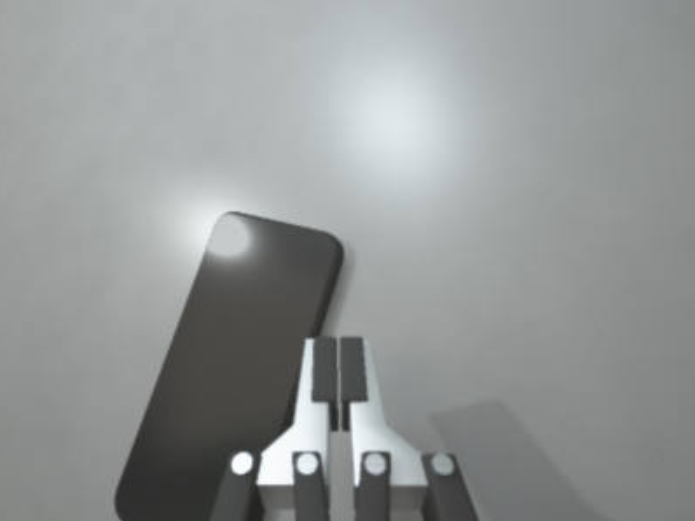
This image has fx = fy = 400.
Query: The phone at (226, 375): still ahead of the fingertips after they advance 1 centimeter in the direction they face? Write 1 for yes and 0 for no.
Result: 1
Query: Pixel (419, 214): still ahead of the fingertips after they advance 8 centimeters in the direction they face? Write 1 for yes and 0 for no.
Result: 0
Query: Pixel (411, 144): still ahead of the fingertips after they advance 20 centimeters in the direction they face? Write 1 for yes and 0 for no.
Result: 0
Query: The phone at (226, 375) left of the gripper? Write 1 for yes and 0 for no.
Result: 1
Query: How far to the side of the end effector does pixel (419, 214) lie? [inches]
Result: right by 1.4 inches
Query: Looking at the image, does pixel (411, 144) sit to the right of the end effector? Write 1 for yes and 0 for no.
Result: 1
